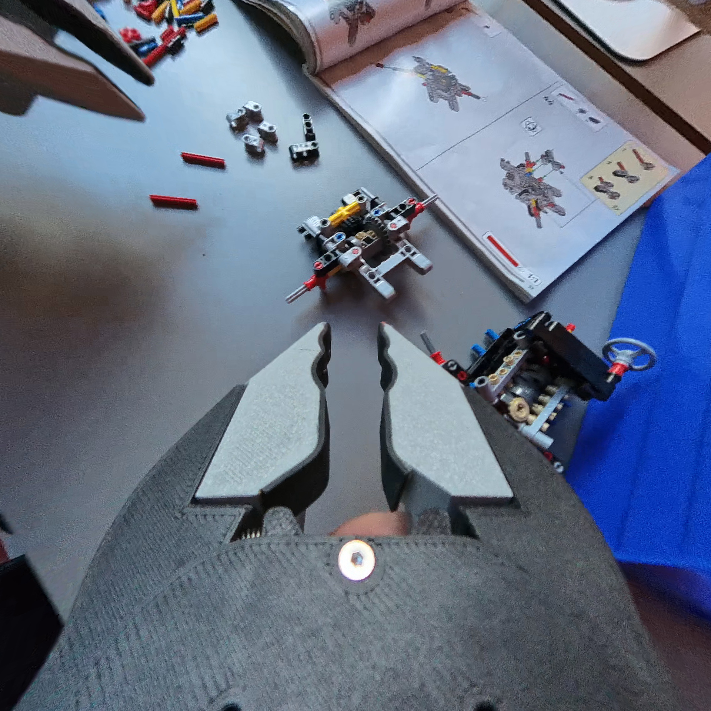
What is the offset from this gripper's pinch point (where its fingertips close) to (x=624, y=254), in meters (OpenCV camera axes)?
(0.216, -0.067, 0.087)

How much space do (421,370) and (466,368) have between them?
115mm

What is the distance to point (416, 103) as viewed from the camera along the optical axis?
25.1cm

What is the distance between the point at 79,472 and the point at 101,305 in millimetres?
102

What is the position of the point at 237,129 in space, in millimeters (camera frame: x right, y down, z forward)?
(-93, -179, 235)

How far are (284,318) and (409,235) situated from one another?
0.113 m

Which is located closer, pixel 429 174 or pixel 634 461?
pixel 634 461

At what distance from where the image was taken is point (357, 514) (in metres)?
0.175

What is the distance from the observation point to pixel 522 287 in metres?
0.213

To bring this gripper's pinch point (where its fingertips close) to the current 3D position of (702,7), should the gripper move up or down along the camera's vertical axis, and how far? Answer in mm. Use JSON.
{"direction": "up", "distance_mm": 253}

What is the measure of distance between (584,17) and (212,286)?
45.4 centimetres

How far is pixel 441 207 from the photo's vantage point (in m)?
0.228

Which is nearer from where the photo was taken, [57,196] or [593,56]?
[57,196]

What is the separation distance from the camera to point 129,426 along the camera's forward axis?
177 millimetres

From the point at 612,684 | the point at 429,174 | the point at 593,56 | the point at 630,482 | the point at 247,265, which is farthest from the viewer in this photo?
the point at 593,56

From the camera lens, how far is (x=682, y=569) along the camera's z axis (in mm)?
134

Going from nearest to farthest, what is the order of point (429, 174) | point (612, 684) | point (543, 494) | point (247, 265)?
point (612, 684) → point (543, 494) → point (247, 265) → point (429, 174)

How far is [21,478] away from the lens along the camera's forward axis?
0.544 feet

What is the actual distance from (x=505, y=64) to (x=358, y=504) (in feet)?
1.283

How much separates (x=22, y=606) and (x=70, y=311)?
18.0cm

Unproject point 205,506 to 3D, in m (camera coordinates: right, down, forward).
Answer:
(-0.031, 0.032, 0.062)

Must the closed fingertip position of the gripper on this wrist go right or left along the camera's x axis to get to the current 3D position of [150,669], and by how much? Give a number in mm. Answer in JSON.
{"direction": "left", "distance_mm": 26}

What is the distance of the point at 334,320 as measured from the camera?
0.670ft

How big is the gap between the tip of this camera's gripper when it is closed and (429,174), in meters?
0.164

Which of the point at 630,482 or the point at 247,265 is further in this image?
the point at 247,265

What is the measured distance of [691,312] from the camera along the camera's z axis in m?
0.159

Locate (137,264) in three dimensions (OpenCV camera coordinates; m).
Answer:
(-0.148, -0.062, 0.202)
